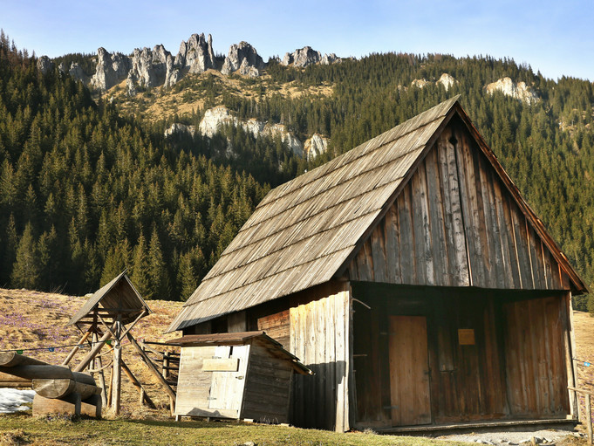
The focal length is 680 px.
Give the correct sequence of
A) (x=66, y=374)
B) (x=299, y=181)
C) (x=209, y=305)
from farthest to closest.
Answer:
(x=299, y=181)
(x=209, y=305)
(x=66, y=374)

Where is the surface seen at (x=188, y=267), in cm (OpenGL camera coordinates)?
(-1217, -501, -7696)

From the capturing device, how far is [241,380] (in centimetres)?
1440

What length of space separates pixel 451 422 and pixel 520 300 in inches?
157

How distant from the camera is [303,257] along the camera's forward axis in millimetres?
16796

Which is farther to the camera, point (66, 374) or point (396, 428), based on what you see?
point (396, 428)

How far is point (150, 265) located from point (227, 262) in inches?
2040

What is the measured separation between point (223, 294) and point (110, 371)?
31.1ft

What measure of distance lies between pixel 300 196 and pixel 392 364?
7911 mm

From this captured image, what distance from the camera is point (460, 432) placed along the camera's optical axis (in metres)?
16.0

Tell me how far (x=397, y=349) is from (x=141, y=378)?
1303 cm

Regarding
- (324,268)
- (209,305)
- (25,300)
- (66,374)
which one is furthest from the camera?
(25,300)

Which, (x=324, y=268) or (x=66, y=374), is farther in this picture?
(x=324, y=268)

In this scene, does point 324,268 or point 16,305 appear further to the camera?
point 16,305

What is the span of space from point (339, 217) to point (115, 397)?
690 cm

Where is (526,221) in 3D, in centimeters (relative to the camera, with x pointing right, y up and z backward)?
(584, 4, -1735)

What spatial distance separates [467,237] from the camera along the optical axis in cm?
1641

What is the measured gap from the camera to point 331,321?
1528 cm

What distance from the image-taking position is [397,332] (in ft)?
55.9

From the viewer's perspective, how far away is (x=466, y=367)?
58.4 ft

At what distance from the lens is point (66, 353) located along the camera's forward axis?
29915 mm

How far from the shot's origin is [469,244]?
16377mm

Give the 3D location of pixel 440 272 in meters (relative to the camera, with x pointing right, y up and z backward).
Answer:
(3.34, -1.15, -15.83)
